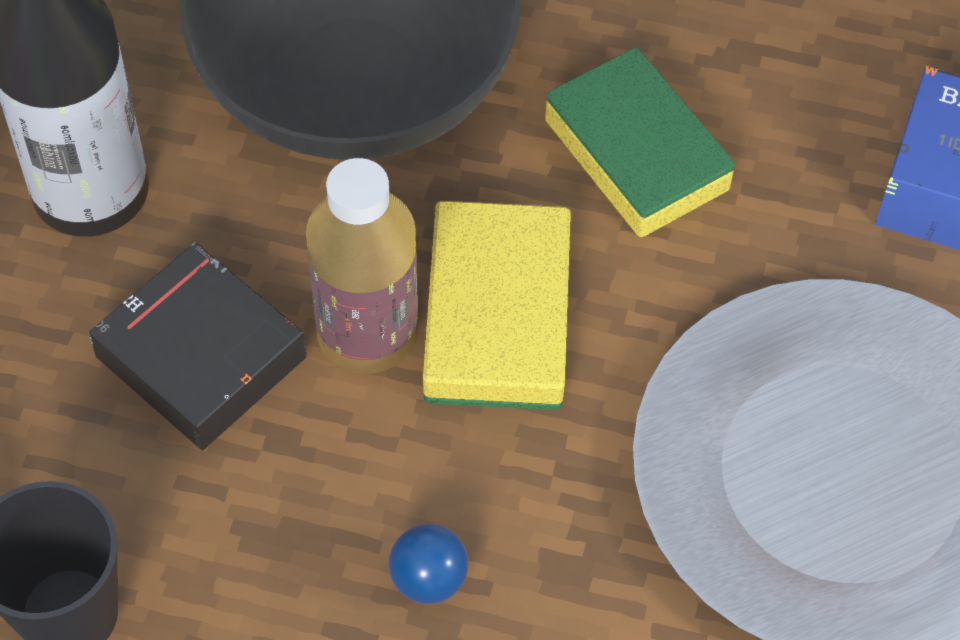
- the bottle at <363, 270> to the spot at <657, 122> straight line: 22.8 cm
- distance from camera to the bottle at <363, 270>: 100.9 cm
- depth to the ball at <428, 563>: 100.0 cm
